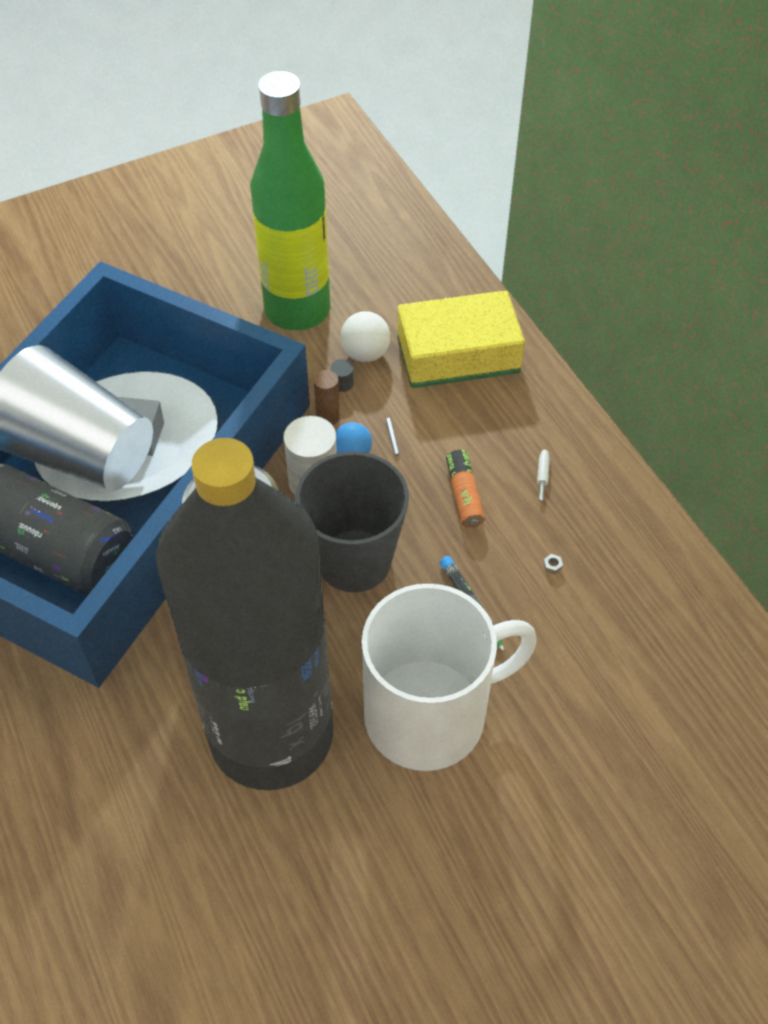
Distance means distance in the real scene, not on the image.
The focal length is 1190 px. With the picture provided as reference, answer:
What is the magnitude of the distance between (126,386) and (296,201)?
21.1cm

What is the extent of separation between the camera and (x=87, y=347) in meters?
1.008

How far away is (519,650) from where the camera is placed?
0.816m

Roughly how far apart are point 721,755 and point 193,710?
37.1 cm

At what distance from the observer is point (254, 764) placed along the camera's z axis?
0.773 metres

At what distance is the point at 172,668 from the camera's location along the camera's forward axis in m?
0.862

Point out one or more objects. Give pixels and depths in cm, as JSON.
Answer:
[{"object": "sponge", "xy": [460, 339], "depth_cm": 99.3}, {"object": "cup", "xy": [69, 421], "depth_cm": 86.4}]

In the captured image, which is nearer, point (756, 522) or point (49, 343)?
point (49, 343)

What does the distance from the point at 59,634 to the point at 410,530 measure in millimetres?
280

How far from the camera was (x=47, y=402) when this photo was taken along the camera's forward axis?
867mm

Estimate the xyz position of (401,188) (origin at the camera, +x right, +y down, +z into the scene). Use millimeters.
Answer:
(17, -317, 1163)

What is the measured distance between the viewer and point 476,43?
277.5 centimetres

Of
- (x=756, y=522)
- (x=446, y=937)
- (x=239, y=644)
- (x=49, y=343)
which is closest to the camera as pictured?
(x=239, y=644)

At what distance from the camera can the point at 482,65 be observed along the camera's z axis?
272.6 centimetres

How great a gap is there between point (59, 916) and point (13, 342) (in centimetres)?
51.2

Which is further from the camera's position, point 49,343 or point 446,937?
point 49,343

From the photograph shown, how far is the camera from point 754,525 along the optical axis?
128.9 cm

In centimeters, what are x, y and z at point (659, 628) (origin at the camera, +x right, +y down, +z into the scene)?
(20.5, 8.6, 88.2)
